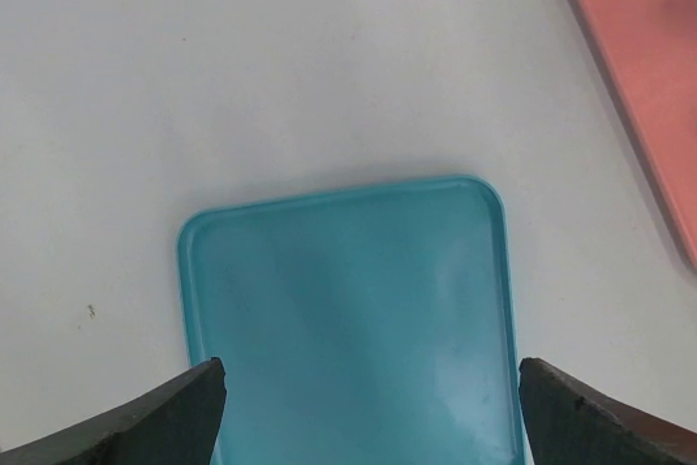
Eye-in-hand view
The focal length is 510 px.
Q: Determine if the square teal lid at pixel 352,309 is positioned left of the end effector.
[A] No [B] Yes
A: B
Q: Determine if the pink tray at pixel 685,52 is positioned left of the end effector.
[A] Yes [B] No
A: B
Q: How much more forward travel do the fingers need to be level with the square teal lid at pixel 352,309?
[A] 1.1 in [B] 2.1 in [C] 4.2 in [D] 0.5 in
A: C
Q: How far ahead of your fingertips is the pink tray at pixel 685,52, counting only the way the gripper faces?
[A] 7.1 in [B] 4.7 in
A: A
